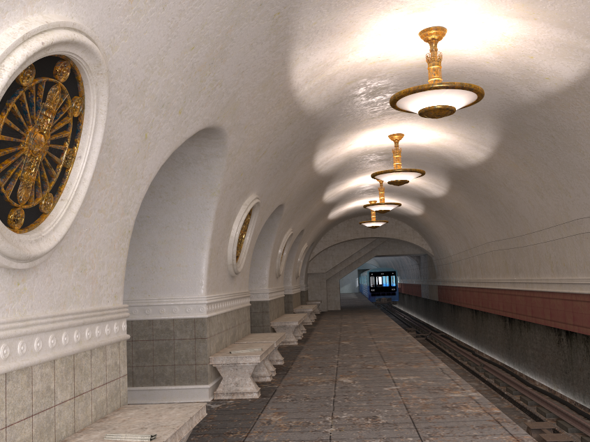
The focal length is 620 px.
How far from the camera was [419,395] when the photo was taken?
6.97m

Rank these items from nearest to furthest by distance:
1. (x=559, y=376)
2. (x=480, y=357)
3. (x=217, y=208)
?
(x=217, y=208) → (x=559, y=376) → (x=480, y=357)

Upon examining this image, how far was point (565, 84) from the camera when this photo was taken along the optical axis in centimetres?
722

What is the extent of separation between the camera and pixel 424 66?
7.85 metres

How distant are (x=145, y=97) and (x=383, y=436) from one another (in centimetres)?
336

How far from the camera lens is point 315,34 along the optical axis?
590cm

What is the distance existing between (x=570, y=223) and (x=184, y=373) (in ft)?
22.1

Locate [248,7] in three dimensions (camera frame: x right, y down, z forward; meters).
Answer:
(-0.34, -1.58, 4.62)

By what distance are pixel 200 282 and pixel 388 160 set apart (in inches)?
303

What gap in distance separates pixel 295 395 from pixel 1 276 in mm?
4896

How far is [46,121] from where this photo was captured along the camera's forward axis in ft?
10.2

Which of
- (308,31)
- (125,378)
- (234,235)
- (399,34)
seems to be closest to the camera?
(125,378)

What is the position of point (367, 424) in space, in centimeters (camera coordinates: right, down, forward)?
(68, 190, 571)

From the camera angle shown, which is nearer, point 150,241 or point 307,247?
point 150,241

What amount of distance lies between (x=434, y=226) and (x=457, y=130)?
11100mm

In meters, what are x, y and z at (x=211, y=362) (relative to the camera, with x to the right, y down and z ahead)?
(-0.98, 1.68, 7.32)

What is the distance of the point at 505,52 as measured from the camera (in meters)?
7.09

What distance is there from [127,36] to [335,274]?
24965 mm

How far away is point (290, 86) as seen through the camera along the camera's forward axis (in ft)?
22.2

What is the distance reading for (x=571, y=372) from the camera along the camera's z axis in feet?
36.2

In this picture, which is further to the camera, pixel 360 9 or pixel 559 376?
pixel 559 376

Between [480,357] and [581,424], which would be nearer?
[581,424]

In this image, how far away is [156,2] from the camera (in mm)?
3624
